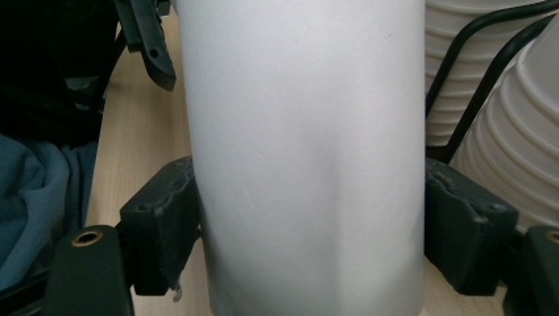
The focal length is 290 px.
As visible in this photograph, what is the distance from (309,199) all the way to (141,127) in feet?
0.944

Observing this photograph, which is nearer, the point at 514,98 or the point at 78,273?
the point at 78,273

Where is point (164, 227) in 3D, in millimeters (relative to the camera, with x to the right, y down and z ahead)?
(-27, 16, 67)

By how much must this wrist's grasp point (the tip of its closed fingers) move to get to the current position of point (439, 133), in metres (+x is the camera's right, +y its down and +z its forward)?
(0.117, -0.025, 0.111)

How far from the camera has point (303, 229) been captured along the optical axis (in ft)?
0.217

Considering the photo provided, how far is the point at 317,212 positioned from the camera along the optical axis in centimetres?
6.5

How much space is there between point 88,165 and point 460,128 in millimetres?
332

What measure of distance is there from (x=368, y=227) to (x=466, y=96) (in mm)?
171

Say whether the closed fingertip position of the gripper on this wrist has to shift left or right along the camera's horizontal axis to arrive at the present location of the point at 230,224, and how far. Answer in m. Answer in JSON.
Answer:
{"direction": "left", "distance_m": 0.021}

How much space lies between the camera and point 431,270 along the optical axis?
19.5 cm

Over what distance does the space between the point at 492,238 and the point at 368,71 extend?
0.047 metres

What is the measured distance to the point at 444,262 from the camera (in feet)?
0.247

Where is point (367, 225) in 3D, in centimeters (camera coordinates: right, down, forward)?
(2.1, 1.6, 6.8)

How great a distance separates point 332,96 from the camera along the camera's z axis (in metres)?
0.061

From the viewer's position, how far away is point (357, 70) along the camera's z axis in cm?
6.1

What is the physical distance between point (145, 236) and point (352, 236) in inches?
1.88

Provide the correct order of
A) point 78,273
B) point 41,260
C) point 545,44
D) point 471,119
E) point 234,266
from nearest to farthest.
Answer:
point 78,273 → point 234,266 → point 545,44 → point 471,119 → point 41,260

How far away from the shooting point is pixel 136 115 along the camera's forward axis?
31.7cm

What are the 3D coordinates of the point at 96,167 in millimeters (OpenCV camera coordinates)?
(-178, 10, 278)

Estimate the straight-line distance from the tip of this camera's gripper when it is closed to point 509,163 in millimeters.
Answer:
105

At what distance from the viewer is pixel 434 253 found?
0.079 metres

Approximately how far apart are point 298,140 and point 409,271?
0.047m

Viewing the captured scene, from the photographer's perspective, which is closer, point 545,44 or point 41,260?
point 545,44

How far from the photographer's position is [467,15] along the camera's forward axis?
153 mm

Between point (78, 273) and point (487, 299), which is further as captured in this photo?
point (487, 299)

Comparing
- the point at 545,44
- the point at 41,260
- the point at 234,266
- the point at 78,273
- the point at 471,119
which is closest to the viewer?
the point at 78,273

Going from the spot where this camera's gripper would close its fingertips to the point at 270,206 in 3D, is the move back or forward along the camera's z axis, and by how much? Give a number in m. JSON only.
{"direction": "back", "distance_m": 0.046}
